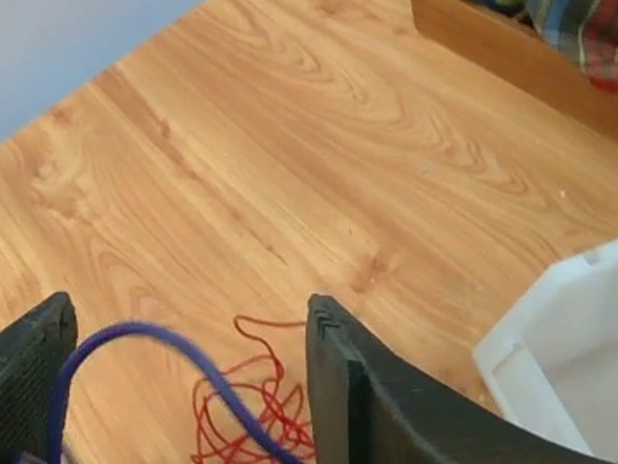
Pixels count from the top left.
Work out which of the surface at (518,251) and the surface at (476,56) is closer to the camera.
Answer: surface at (518,251)
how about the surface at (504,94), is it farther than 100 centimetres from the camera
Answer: No
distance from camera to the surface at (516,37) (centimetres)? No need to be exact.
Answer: 47
